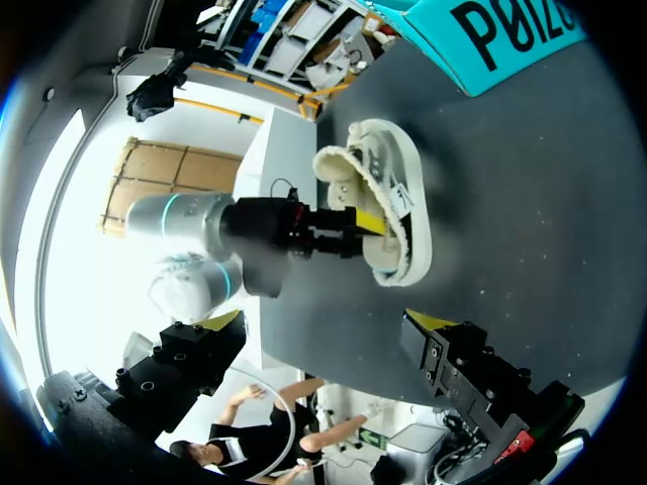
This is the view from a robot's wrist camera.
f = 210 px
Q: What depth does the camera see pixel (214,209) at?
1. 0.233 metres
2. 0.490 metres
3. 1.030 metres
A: 1
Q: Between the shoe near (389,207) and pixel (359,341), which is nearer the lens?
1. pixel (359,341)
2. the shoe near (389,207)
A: 2
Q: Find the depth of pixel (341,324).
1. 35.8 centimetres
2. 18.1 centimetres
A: 1
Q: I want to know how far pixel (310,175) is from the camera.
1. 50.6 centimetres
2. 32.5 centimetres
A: 1
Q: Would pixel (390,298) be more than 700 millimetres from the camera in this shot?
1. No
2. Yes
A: 1
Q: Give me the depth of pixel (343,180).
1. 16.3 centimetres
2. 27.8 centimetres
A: 2
